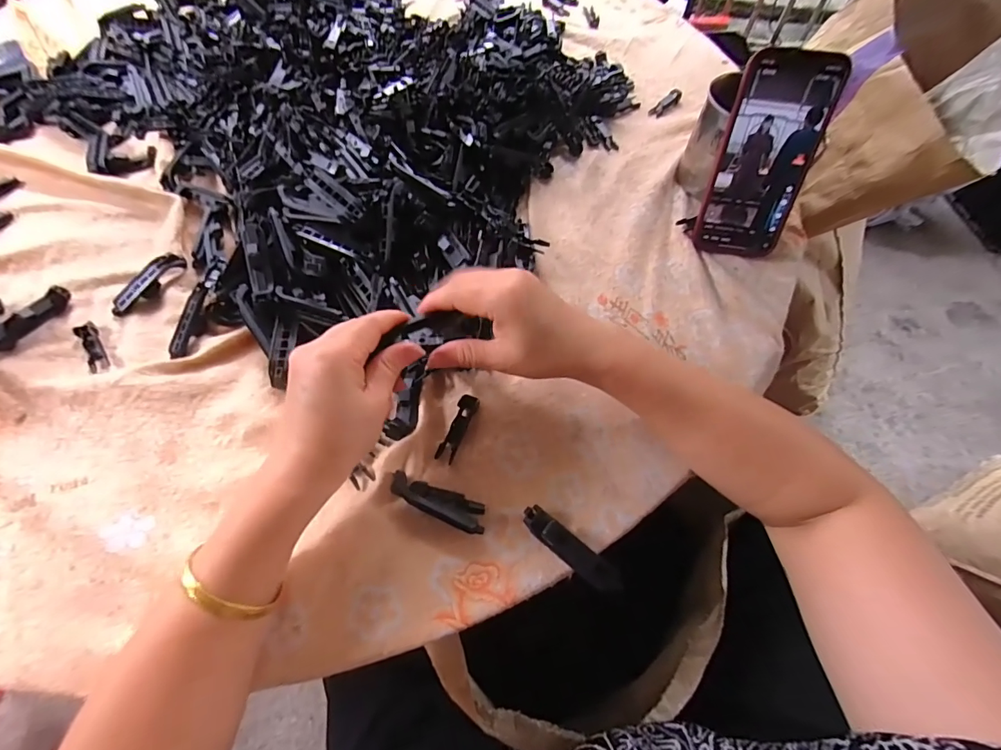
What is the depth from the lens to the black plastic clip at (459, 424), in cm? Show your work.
Opposite edges: (477, 397), (447, 463)
Actual size across the view ~ 5.6 cm
Size in pixels = sqrt((477 - 447)**2 + (463 - 397)**2) = 72 px
Focal length ~ 420 px
Depth = focal length * actual size / size in pixels = 420 * 5.6 / 72 = 32.7 cm
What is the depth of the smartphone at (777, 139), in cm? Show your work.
Opposite edges: (807, 49), (722, 253)
Actual size across the view ~ 19.1 cm
Size in pixels = sqrt((807 - 722)**2 + (253 - 49)**2) = 221 px
Depth = focal length * actual size / size in pixels = 420 * 19.1 / 221 = 36.3 cm
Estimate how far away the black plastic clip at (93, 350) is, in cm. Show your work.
Opposite edges: (83, 324), (103, 369)
Actual size across the view ~ 4.3 cm
Size in pixels = sqrt((103 - 83)**2 + (369 - 324)**2) = 49 px
Depth = focal length * actual size / size in pixels = 420 * 4.3 / 49 = 36.9 cm
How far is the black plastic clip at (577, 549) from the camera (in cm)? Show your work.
Opposite edges: (523, 512), (621, 591)
Actual size across the view ~ 8.7 cm
Size in pixels = sqrt((621 - 523)**2 + (591 - 512)**2) = 126 px
Depth = focal length * actual size / size in pixels = 420 * 8.7 / 126 = 29.0 cm
